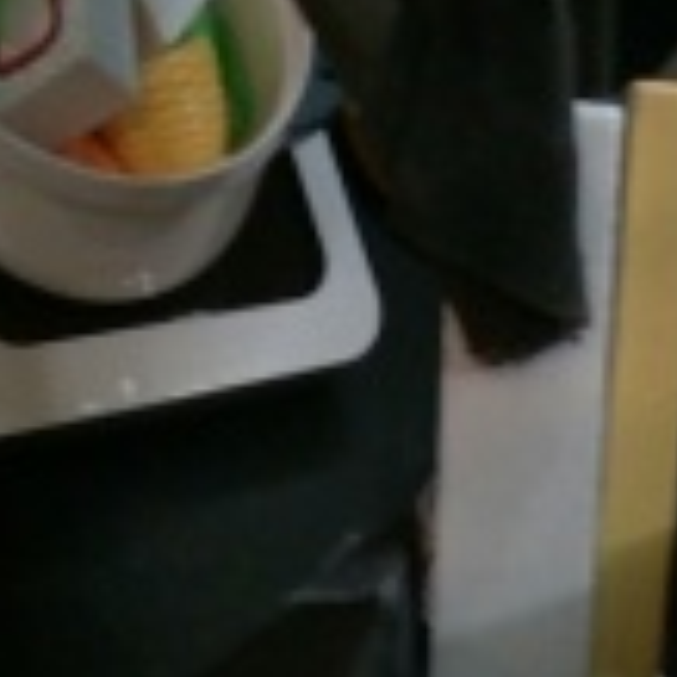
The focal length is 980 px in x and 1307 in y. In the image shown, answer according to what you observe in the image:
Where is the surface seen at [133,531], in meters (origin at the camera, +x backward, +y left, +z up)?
(-0.307, 0.061, -0.044)

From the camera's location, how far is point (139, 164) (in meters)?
0.297

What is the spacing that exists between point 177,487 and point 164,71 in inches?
3.72

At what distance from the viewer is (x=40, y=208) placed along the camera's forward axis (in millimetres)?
275

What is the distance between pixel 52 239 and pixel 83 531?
0.223 ft

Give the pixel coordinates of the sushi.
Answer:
(655, 456)

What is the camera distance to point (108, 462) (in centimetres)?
31.4

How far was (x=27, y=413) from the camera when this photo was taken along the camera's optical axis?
0.283 m

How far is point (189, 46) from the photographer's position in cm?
30.2

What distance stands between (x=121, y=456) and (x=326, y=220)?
85 millimetres

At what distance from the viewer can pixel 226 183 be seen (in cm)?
27.9

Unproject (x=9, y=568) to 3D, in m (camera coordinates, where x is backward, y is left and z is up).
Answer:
(-0.295, 0.094, -0.050)

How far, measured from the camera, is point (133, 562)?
30.4cm

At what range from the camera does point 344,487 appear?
32.9cm
